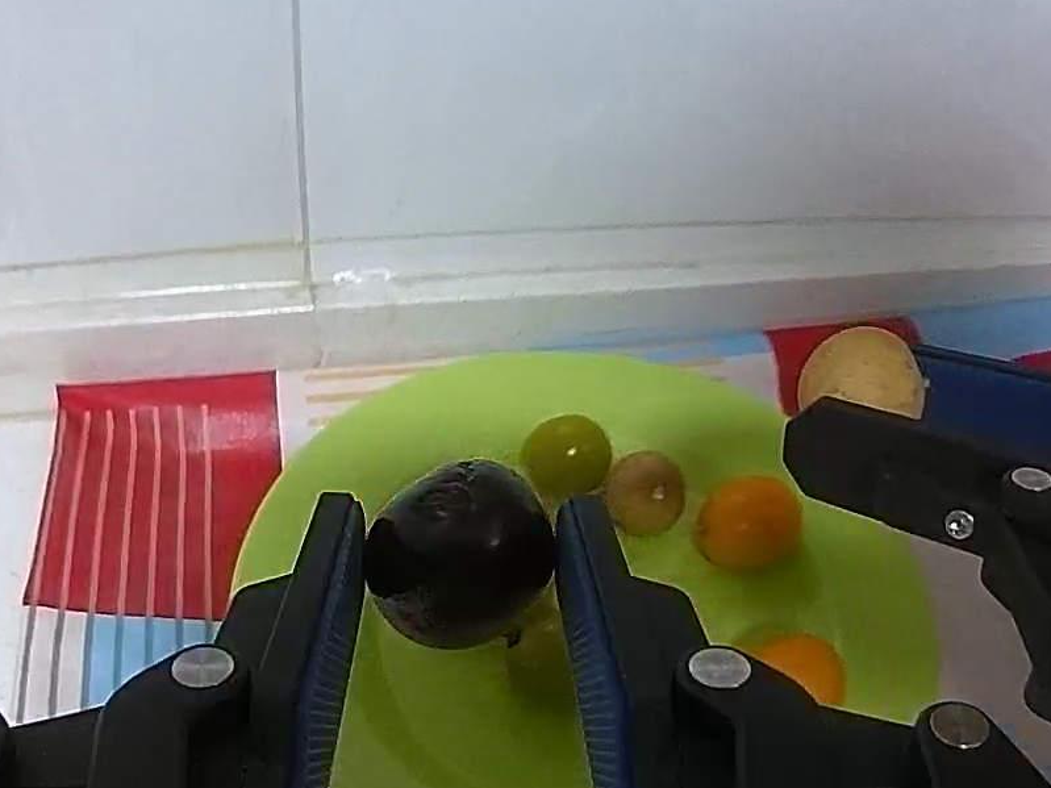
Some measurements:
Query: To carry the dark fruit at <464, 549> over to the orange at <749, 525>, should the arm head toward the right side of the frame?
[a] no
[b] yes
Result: [b] yes
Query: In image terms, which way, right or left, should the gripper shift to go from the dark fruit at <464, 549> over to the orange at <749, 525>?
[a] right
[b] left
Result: [a] right
